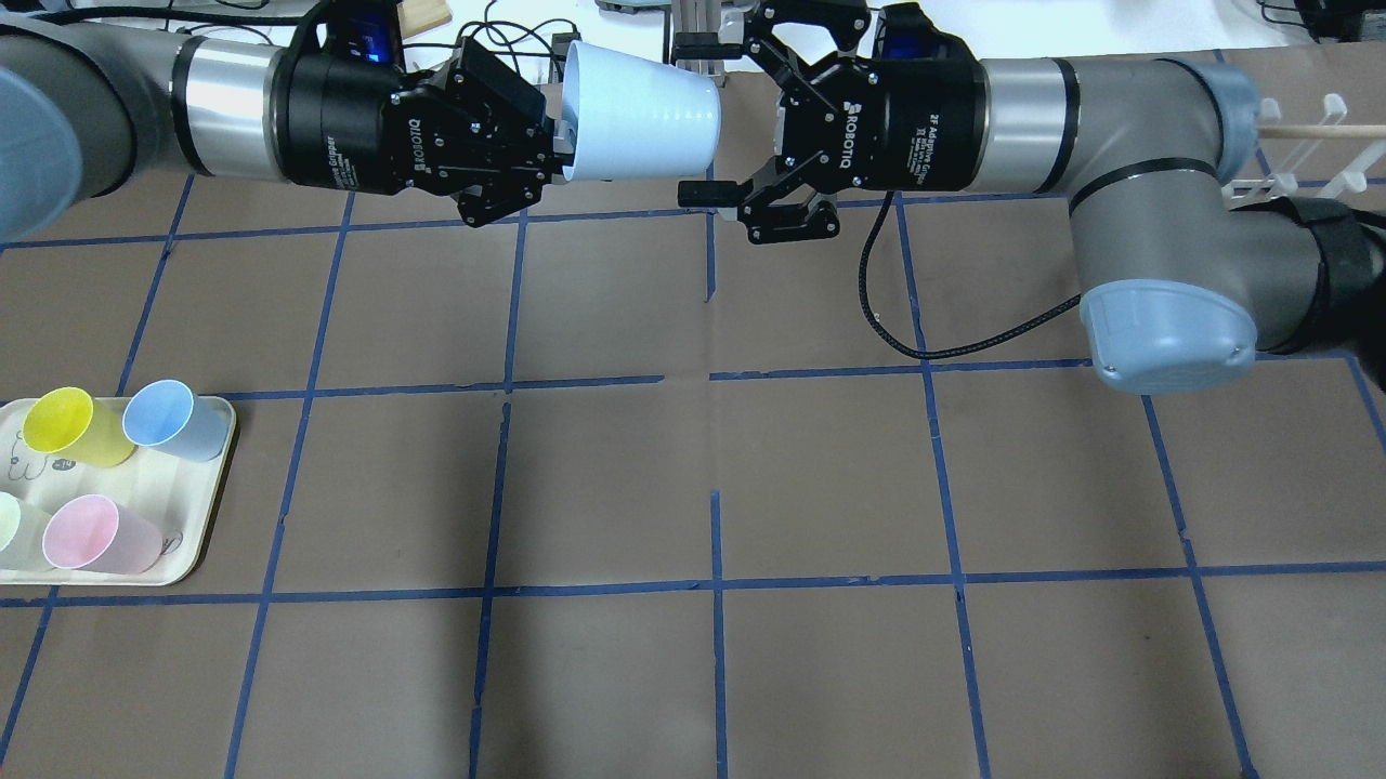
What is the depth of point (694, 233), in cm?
97.0
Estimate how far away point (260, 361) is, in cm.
92.6
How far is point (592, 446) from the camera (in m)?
0.860
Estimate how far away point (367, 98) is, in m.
0.411
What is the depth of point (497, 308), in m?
0.940
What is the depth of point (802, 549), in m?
0.796
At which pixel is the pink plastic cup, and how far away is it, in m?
(83, 531), 0.801 m
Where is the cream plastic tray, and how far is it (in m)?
(172, 475), 0.867 m
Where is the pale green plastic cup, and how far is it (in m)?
(26, 551), 0.775 m
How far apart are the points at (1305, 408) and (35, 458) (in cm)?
143.8
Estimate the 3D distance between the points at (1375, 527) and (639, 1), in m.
1.190
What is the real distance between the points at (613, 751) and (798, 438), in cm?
37.1
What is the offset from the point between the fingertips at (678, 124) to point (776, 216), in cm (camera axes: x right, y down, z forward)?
6.4, 4.3, 5.2
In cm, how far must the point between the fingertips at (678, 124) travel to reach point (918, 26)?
16.7
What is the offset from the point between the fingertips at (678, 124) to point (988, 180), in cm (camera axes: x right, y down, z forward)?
18.0, 3.7, -1.4
